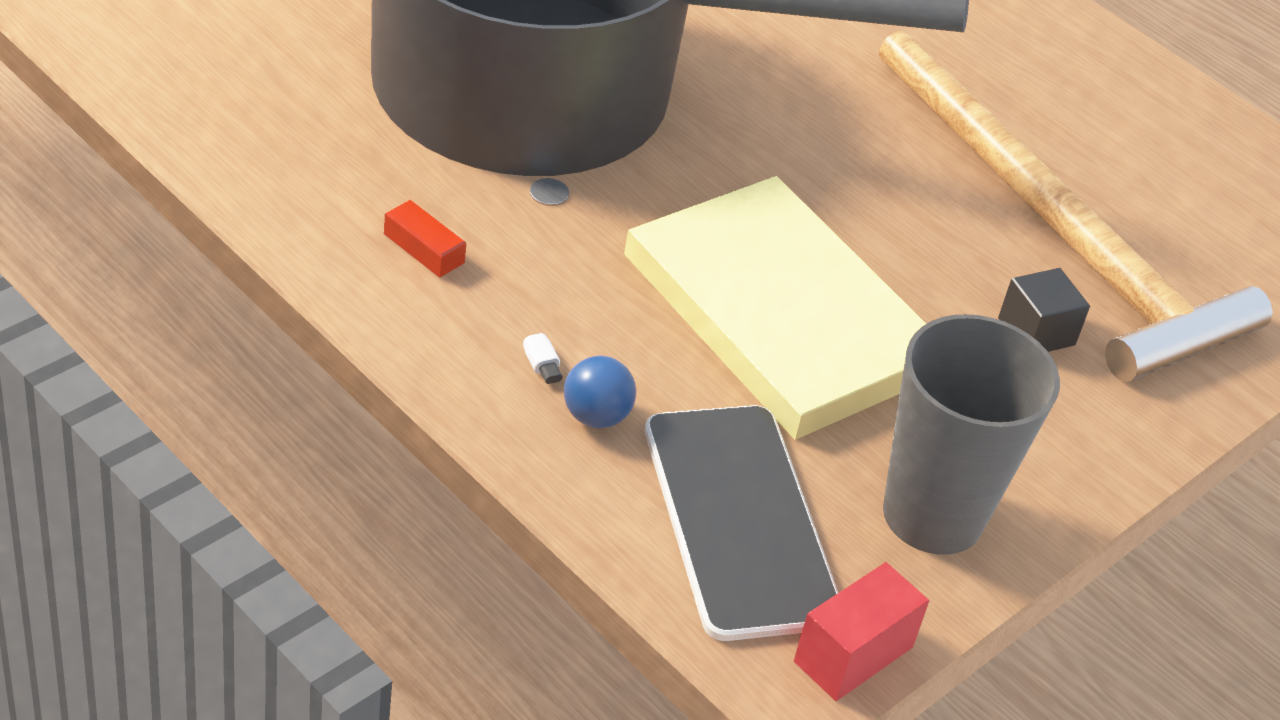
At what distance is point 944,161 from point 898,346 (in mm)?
206

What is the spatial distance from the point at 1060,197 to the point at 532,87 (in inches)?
13.30

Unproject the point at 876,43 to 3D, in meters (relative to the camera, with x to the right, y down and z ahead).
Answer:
(0.162, -0.217, 1.472)

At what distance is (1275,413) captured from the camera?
49.71 inches

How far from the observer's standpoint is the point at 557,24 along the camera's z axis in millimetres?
1435

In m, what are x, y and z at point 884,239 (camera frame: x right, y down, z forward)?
(0.151, -0.075, 1.329)

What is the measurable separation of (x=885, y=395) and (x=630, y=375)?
0.508 ft

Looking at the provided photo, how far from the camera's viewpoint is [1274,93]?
117.70 inches

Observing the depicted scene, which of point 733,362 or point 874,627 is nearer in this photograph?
point 874,627

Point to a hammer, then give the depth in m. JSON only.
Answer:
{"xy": [1083, 230], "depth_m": 1.325}

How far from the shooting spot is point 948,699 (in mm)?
2176

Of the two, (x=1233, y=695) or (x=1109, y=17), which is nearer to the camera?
(x=1109, y=17)

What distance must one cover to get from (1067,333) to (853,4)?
0.764 feet

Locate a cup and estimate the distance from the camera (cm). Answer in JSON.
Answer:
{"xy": [952, 449], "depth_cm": 108.3}

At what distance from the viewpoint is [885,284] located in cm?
126.8

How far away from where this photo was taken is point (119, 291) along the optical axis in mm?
2435

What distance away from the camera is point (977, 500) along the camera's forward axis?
111.5cm

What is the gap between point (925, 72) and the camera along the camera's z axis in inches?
55.79

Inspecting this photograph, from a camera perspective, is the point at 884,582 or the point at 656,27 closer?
the point at 884,582
